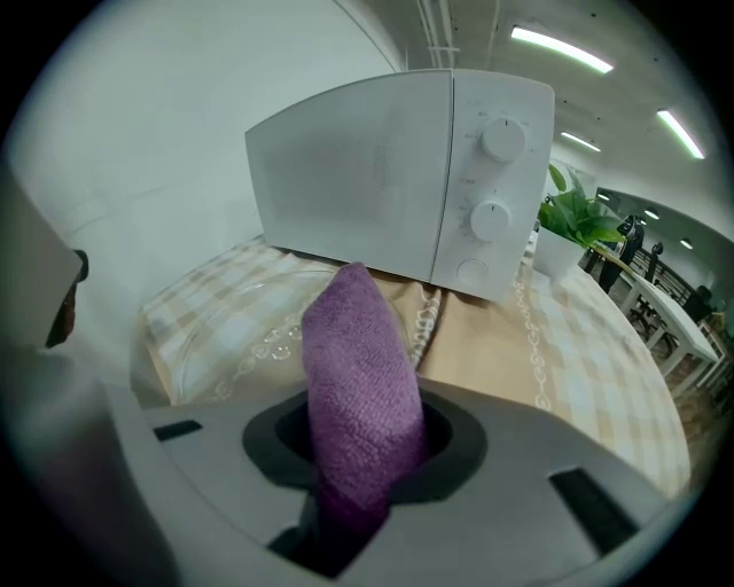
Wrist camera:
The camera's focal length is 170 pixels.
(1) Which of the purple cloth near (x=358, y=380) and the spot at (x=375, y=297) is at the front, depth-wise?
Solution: Should be the purple cloth near (x=358, y=380).
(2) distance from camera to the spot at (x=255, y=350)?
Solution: Its depth is about 154 mm.
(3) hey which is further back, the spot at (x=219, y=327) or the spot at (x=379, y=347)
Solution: I'd go with the spot at (x=219, y=327).
